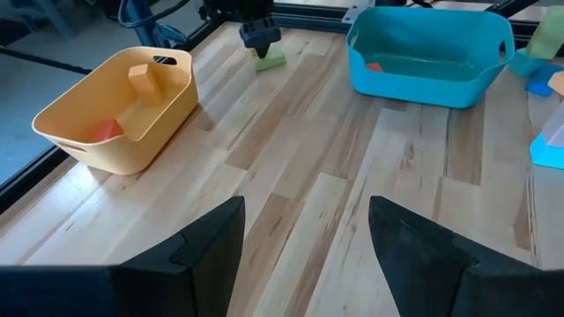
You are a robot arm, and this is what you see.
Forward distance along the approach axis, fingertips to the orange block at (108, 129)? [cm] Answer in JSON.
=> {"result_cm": 30.4}
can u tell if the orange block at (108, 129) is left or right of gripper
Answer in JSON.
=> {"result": "left"}
